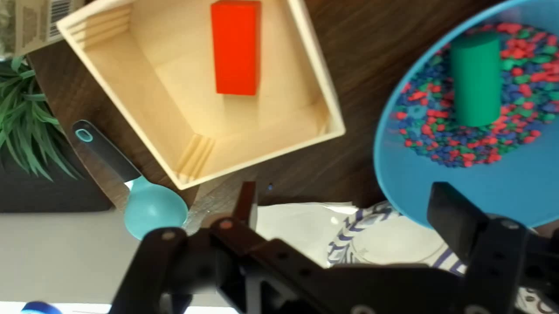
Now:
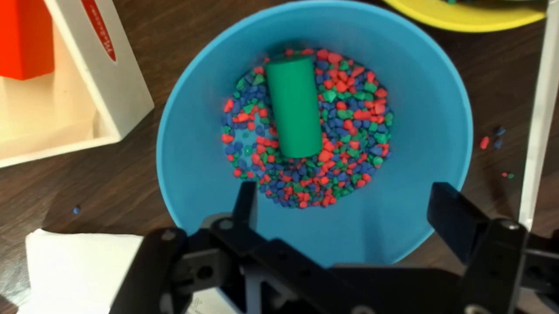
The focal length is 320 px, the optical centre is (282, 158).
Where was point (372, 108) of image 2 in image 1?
[550, 69]
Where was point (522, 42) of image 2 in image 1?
out of view
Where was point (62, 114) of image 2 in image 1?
[264, 115]
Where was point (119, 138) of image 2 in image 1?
[343, 132]
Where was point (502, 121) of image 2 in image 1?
out of view
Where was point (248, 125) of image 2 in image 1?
[422, 101]
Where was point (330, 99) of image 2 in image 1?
[507, 68]
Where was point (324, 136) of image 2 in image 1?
[501, 103]
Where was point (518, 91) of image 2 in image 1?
out of view
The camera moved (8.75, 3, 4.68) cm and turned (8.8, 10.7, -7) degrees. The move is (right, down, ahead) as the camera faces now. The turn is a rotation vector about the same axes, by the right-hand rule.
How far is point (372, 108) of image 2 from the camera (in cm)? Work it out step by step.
Match in image 1: (550, 69)
Lens distortion: small
With the camera's turn undone = (550, 69) rotated by (-8.8, -10.7, 7) degrees = (462, 153)
Shift in x = 462 - 372 = 90 px
Pixels from centre = 462 - 282 = 180 px
Depth = (focal length * move right - pixels from centre * move ahead) / shift = (320 * 8.75 - 180 * 4.68) / 90 = (2800 - 842.4) / 90 = 1957.6 / 90 = 21.8 cm
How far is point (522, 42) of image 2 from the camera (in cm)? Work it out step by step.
Match in image 1: out of view, so can't triangulate
Estimated depth: about 22.2 cm
